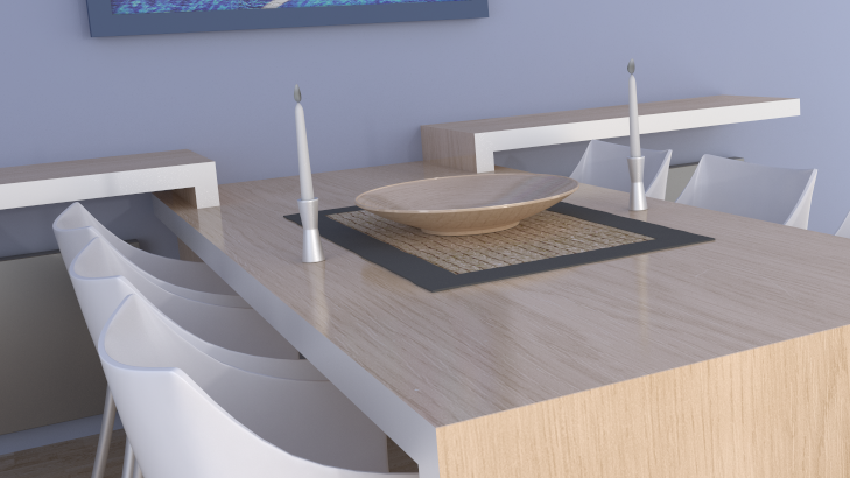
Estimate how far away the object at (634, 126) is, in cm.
237.3
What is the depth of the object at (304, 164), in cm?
201.2
